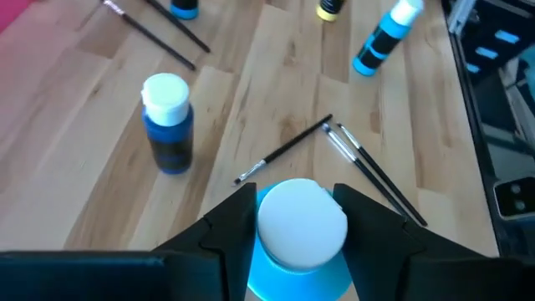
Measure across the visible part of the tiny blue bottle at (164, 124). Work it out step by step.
Actual size ≈ 3.0 cm
Edges: (145, 124), (192, 124)
Size in the image = 192 − 145 = 47 px
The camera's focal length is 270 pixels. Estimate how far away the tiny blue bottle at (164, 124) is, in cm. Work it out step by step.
Depth = focal length × actual size ÷ size in the image = 270 × 3.0 ÷ 47 = 17.2 cm
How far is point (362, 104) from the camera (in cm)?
33.9
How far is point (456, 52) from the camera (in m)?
0.447
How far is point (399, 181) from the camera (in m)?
0.300
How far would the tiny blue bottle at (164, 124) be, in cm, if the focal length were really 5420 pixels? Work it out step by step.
Depth = focal length × actual size ÷ size in the image = 5420 × 3.0 ÷ 47 = 346.0 cm
